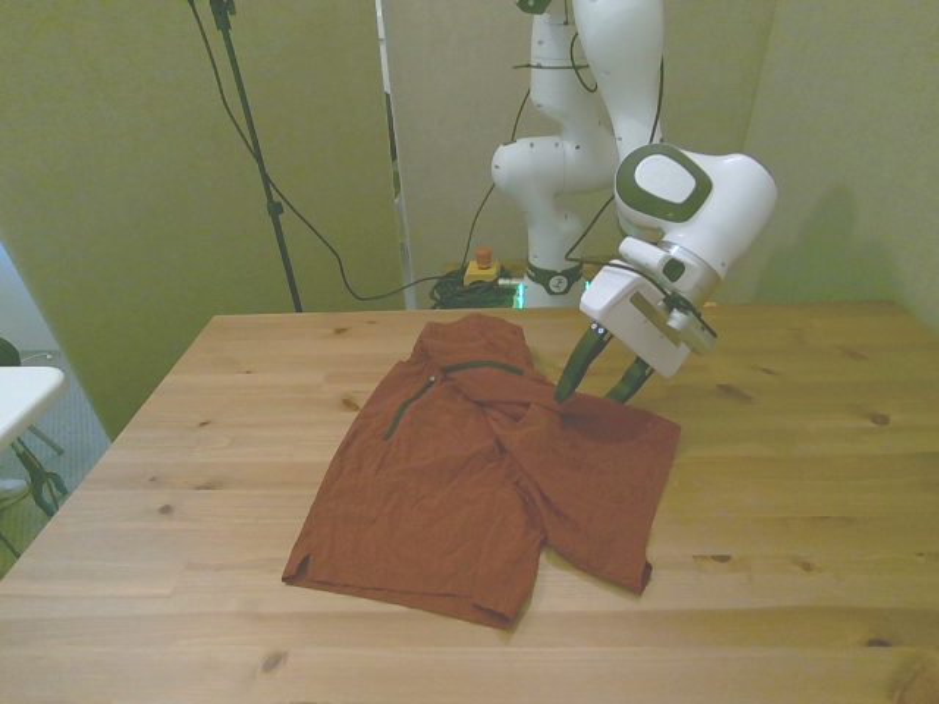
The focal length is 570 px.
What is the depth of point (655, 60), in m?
0.725
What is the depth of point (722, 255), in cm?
63.7
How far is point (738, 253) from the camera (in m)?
0.645
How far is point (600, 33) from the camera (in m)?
0.697
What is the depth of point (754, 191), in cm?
62.5
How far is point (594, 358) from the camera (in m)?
0.653
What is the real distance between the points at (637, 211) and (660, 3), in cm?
26.4
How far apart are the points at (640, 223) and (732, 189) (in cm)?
10.6
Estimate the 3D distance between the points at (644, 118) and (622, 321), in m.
0.321
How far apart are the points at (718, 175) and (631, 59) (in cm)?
19.9
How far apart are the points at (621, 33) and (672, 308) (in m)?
0.343
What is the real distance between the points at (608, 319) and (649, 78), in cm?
35.2
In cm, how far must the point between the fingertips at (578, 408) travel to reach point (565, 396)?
4.9
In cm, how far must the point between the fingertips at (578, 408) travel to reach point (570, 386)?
5.4
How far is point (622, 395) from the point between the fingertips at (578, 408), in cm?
6.1
